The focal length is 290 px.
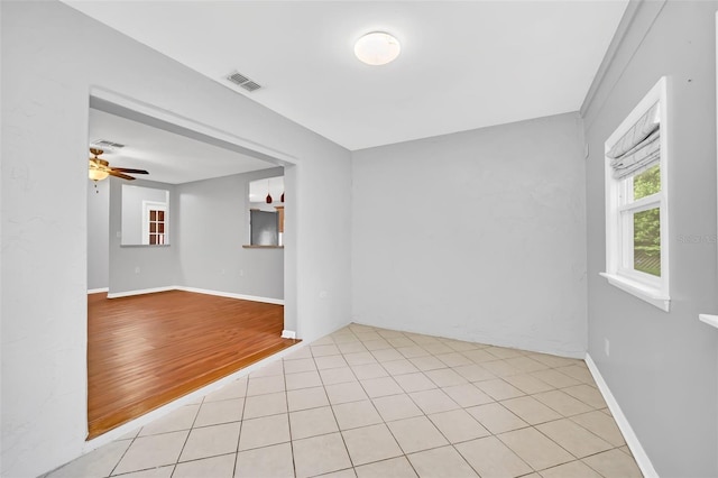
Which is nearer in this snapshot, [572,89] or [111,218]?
[572,89]

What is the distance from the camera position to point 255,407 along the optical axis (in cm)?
209

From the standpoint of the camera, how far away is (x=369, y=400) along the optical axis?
2211 millimetres

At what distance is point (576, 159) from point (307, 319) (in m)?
3.30

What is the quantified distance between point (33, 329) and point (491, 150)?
392 centimetres

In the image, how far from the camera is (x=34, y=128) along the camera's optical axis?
57.0 inches

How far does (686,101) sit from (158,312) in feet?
19.2

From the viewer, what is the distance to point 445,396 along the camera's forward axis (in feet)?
7.39

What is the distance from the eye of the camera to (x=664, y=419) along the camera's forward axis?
4.39 ft

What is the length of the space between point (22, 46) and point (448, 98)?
9.12 feet

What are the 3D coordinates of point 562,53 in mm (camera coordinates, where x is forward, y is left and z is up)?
(2029, -1422, 1296)

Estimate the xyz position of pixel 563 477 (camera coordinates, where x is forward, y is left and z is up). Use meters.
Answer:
(1.47, -1.04, -1.21)

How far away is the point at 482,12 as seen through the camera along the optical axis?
1659mm

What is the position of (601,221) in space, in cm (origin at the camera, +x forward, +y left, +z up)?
(235, -196, 14)

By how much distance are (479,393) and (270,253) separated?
13.6ft

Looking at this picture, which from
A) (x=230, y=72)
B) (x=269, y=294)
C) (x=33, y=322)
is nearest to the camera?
(x=33, y=322)

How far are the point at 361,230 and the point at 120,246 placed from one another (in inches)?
205

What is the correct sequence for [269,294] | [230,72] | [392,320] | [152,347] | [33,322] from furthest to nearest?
1. [269,294]
2. [392,320]
3. [152,347]
4. [230,72]
5. [33,322]

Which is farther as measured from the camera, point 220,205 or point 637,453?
point 220,205

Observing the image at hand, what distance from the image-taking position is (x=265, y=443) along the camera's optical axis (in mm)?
1728

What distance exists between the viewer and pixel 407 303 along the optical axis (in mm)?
3832

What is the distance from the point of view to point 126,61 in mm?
1829

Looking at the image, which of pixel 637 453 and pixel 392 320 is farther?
pixel 392 320
